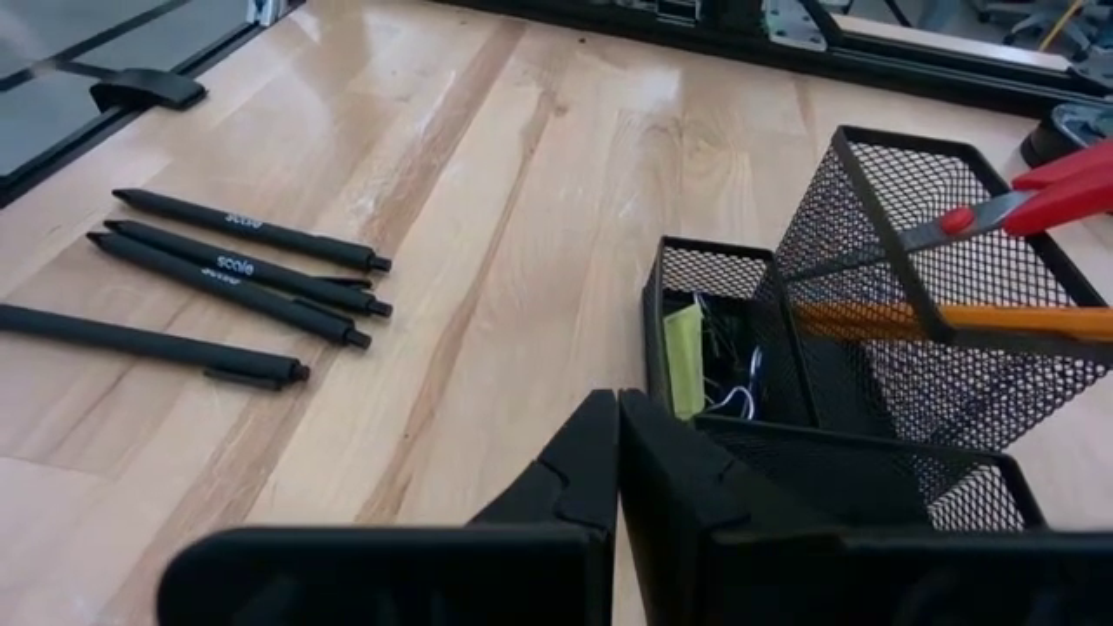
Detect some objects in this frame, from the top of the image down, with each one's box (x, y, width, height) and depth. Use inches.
1. black pen: [113, 188, 278, 83], 10.2 in
2. black pen: [104, 221, 289, 95], 9.7 in
3. black pen: [87, 233, 283, 115], 9.0 in
4. black pen: [0, 304, 310, 86], 8.4 in

